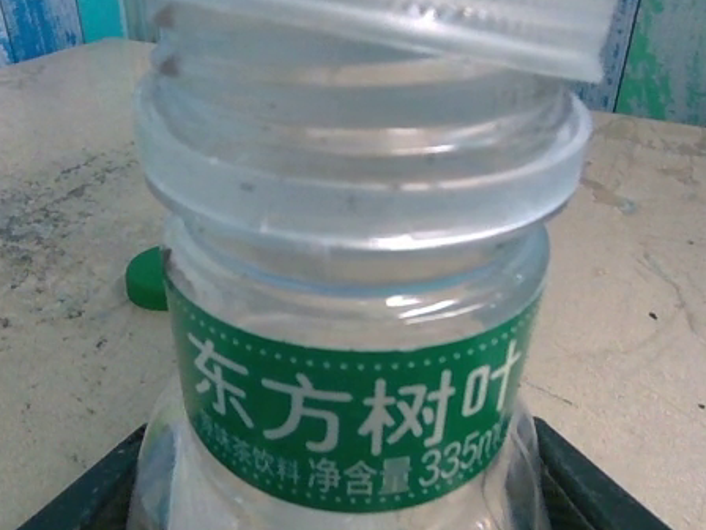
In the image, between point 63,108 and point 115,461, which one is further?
point 63,108

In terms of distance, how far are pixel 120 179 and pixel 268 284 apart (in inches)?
13.76

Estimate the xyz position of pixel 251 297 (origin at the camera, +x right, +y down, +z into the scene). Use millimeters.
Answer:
(-11, 3, 67)

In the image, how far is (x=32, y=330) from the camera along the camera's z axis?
25.6 centimetres

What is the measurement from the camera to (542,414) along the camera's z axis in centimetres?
22.8

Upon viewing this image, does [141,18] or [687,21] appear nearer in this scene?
[687,21]

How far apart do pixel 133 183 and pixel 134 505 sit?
1.080 feet

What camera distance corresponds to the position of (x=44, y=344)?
9.83 inches

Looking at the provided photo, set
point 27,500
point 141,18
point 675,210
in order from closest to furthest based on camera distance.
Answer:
1. point 27,500
2. point 675,210
3. point 141,18

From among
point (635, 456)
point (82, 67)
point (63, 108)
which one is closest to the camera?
point (635, 456)

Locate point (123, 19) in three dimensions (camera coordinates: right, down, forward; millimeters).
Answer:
(-281, -300, 732)

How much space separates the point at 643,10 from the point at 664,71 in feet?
0.189

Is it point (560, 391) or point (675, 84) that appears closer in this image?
point (560, 391)

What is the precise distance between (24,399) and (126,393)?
3.7 centimetres

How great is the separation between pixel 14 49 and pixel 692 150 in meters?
0.638

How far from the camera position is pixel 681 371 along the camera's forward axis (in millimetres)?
249

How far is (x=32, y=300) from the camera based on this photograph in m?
0.274

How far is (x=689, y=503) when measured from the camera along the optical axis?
7.75 inches

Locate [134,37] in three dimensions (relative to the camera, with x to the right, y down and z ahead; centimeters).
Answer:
(-27.0, -28.1, 73.9)

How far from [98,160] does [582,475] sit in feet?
1.314

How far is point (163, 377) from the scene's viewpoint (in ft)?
0.774

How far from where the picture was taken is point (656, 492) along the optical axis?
7.89 inches

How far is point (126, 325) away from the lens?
10.29 inches
